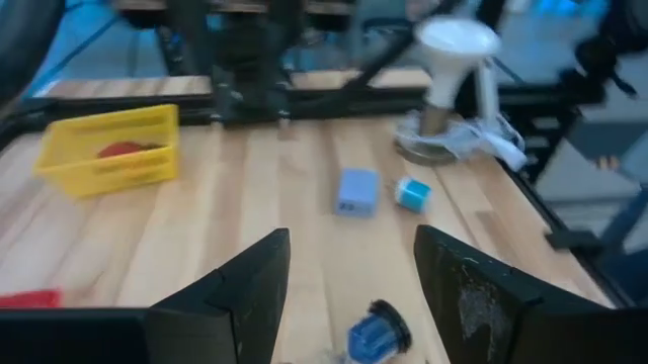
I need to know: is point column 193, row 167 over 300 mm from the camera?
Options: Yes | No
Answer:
Yes
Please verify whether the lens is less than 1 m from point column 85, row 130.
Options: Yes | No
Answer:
Yes
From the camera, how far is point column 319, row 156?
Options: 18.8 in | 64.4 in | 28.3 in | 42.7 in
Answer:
18.8 in
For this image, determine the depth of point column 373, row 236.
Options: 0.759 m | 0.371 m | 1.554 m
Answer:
0.371 m
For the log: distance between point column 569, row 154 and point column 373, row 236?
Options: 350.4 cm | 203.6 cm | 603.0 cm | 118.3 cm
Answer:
203.6 cm
